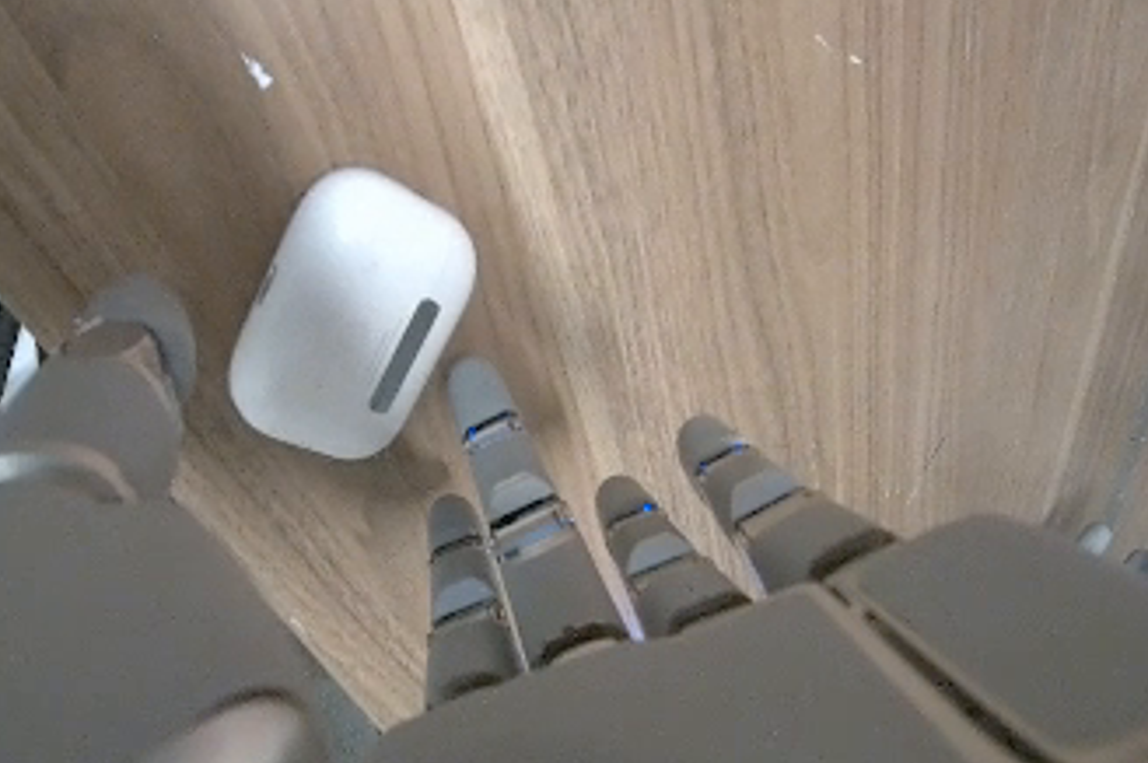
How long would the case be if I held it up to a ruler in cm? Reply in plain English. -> Physically, the case is about 5.7 cm in length.
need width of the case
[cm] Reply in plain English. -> The case measures 4.0 cm across.
